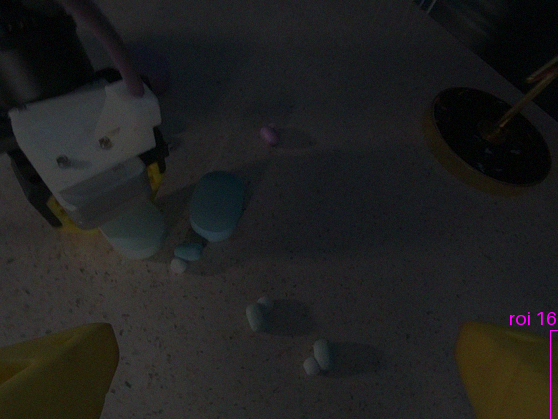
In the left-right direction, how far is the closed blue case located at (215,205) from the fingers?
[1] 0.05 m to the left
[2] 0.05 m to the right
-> 1
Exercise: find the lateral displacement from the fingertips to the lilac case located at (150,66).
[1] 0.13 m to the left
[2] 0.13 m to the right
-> 1
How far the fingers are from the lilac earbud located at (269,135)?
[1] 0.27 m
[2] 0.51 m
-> 1
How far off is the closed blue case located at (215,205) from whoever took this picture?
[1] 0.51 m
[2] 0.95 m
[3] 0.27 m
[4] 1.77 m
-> 3
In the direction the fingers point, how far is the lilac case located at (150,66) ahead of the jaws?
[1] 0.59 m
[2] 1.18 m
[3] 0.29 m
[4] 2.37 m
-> 3
